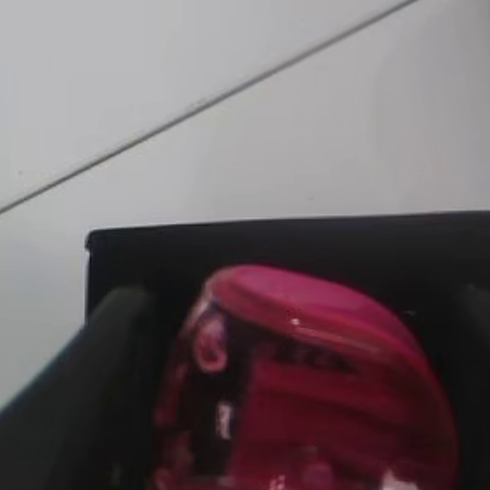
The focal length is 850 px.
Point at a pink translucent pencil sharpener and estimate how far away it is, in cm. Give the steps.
Pixel: (304, 425)
Endpoints: (157, 404), (457, 447)
Size in pixels = sqrt((457 - 157)^2 + (447 - 404)^2) = 303 px
Actual size ≈ 3.8 cm
Distance from the camera = focal length * actual size / size in pixels = 850 * 3.8 / 303 = 10.7 cm
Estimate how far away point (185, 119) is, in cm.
26.2
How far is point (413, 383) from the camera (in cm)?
10.8
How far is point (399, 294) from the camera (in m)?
0.141
